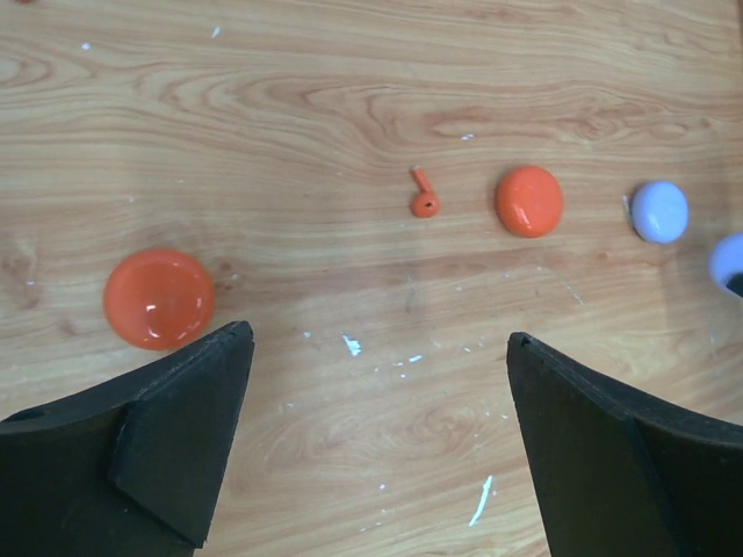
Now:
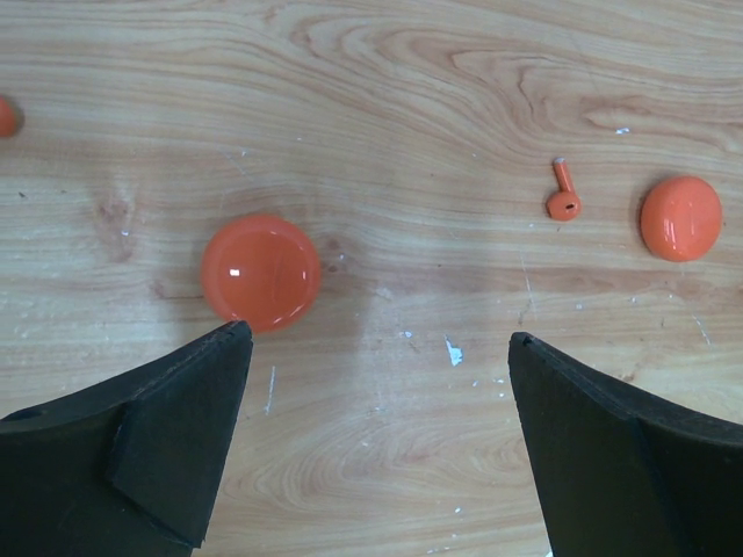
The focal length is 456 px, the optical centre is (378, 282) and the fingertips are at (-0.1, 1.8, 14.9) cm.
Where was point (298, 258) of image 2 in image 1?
[192, 282]
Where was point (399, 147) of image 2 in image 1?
[272, 176]
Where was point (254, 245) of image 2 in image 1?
[150, 276]
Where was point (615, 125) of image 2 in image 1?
[460, 133]
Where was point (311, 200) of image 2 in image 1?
[199, 231]
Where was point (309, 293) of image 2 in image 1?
[206, 310]
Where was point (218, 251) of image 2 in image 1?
[118, 286]
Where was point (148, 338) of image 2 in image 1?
[64, 373]
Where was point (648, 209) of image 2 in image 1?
[500, 197]
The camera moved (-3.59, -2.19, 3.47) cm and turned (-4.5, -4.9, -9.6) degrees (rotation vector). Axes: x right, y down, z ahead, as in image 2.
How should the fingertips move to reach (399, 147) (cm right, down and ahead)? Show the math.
In image 1: (272, 176)
Lens distortion: small
Corrected for the turn = (272, 176) rotated by (4.5, 4.9, 9.6) degrees = (332, 126)
Disparity in x = 332 − 399 = -67 px
Pixels from centre = 332 − 378 = -46 px
Depth = (focal length × move right − pixels from centre × move ahead) ÷ disparity = (456 × (-3.59) − (-46) × 3.47) ÷ (-67) = (-1637.04 − (-159.62)) ÷ (-67) = -1477.42 ÷ (-67) = 22.1 cm
Right of the camera = (x − centre x) × depth ÷ focal length = (399 − 378) × 22.1 ÷ 456 = 1.0 cm
Down from the camera = (y − centre y) × depth ÷ focal length = (147 − 282) × 22.1 ÷ 456 = -6.5 cm
Offset = (right, down, depth) − fingertips = (1.0, -6.5, 22.1) − (-0.1, 1.8, 14.9) = (1.1, -8.3, 7.2) cm
Between the fingers? no
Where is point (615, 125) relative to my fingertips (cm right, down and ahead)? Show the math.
In image 1: (460, 133)
Lens distortion: small
Corrected for the turn = (460, 133) rotated by (4.5, 4.9, 9.6) degrees = (532, 109)
Disparity in x = 532 − 615 = -83 px
Pixels from centre = 532 − 378 = 154 px
Depth = (focal length × move right − pixels from centre × move ahead) ÷ disparity = (456 × (-3.59) − 154 × 3.47) ÷ (-83) = (-1637.04 − 534.38) ÷ (-83) = -2171.42 ÷ (-83) = 26.2 cm
Right of the camera ≈ 13.9 cm
Down from the camera ≈ -9.1 cm
Offset = (right, down, depth) − fingertips = (13.9, -9.1, 26.2) − (-0.1, 1.8, 14.9) = (14.0, -10.9, 11.3) cm
Between the fingers? no
